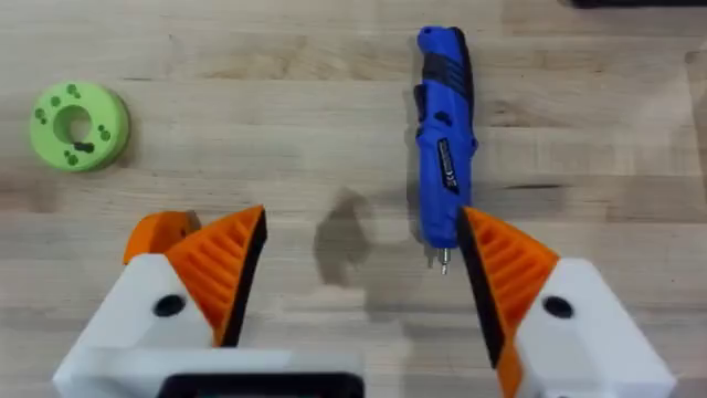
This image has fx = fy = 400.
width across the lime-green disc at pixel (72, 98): 0.091 metres.
